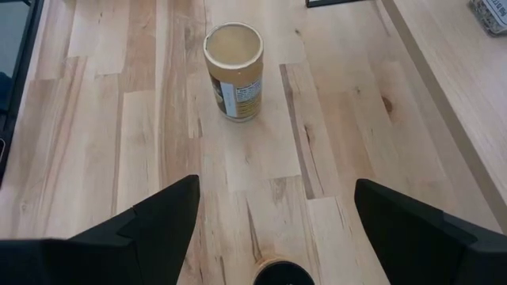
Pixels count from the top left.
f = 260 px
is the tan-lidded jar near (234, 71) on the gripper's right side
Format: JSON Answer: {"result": false}
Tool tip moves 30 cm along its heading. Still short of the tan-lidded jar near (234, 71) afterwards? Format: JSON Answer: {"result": false}
